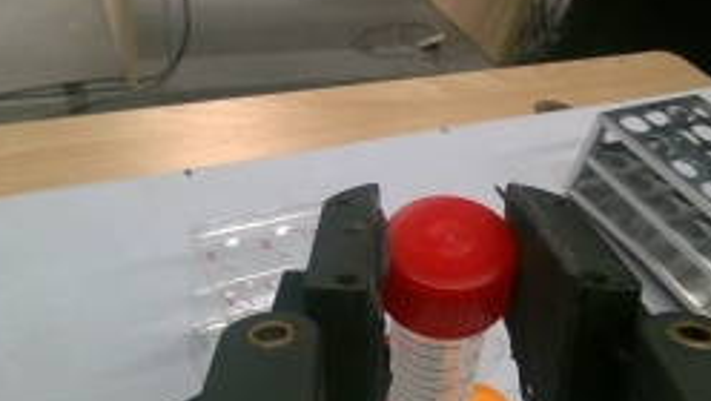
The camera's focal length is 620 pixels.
**Question:** Tell me the distance between the camera and the red-capped tube near column 445, row 316. Give it in inches.
**Answer:** 3.8 inches

**Question:** Under 10 inches from the camera, the surface at column 477, row 98?
**Answer:** no

**Question:** What's the range from the camera to the surface at column 626, row 362, in inches?
**Answer:** 2.9 inches

